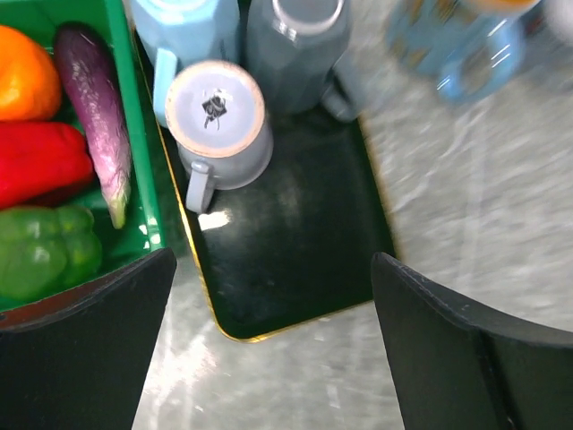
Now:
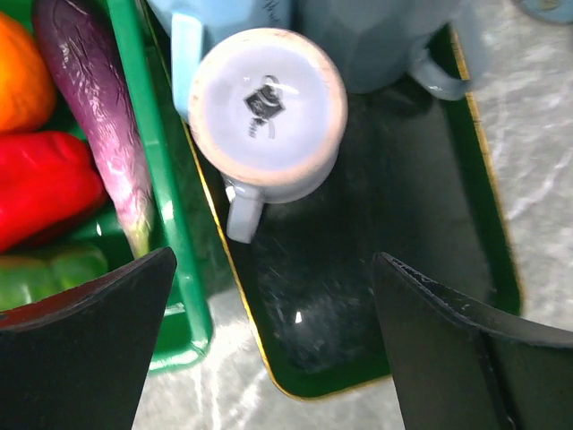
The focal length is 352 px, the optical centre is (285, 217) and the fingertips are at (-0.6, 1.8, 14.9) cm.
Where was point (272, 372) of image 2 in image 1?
[218, 321]
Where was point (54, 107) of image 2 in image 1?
[60, 107]
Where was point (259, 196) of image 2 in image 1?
[209, 170]
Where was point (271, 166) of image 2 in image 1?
[217, 145]
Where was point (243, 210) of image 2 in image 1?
[198, 182]
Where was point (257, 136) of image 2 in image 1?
[208, 127]
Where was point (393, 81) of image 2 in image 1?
[311, 107]
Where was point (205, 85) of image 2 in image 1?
[176, 92]
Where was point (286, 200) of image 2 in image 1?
[231, 186]
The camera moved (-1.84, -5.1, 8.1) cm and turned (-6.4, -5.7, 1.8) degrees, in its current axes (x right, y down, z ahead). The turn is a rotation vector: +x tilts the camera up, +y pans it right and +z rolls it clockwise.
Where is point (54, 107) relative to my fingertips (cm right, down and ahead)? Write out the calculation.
Same point in image 1: (60, 107)
Lens distortion: small
Without the rotation = (60, 107) rotated by (6.4, 5.7, -1.8) degrees = (95, 76)
Shift in x = 95 − 54 = 41 px
Pixels from centre = 95 − 285 = -190 px
Depth = (focal length × move right − pixels from centre × move ahead) / shift = (352 × (-1.84) − (-190) × 8.1) / 41 = (-647.68 − (-1539)) / 41 = 891.32 / 41 = 21.7 cm
Right of the camera ≈ -14.4 cm
Down from the camera ≈ -6.9 cm
Offset = (right, down, depth) − fingertips = (-14.4, -6.9, 21.7) − (-0.6, 1.8, 14.9) = (-13.8, -8.7, 6.8) cm
If I closed now, would that point be between the fingertips? no
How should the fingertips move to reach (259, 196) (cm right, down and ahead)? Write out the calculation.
Same point in image 1: (209, 170)
Lens distortion: small
Without the rotation = (209, 170) rotated by (6.4, 5.7, -1.8) degrees = (242, 132)
Shift in y = 132 − 196 = -64 px
Pixels from centre = 132 − 217 = -85 px
Depth = (focal length × move down − pixels from centre × move ahead) / shift = (352 × (-5.1) − (-85) × 8.1) / (-64) = (-1795.2 − (-688.5)) / (-64) = -1106.7 / (-64) = 17.3 cm
Right of the camera = (x − centre x) × depth / focal length = (259 − 285) × 17.3 / 352 = -1.3 cm
Down from the camera = (y − centre y) × depth / focal length = (196 − 217) × 17.3 / 352 = -1.0 cm
Offset = (right, down, depth) − fingertips = (-1.3, -1.0, 17.3) − (-0.6, 1.8, 14.9) = (-0.7, -2.8, 2.4) cm
If I closed now, would that point be between the fingertips? no
